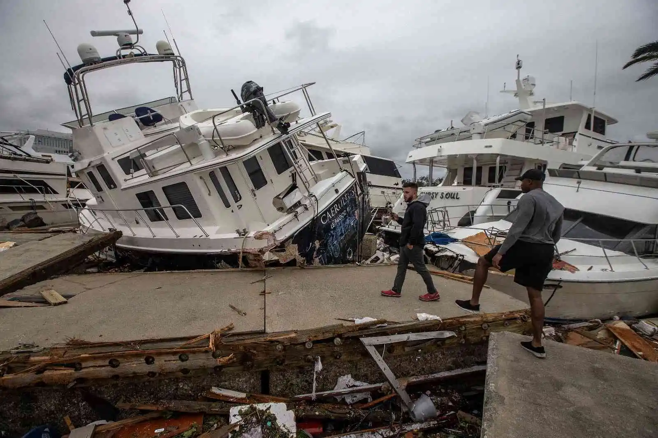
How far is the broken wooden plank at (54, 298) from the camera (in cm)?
372.7
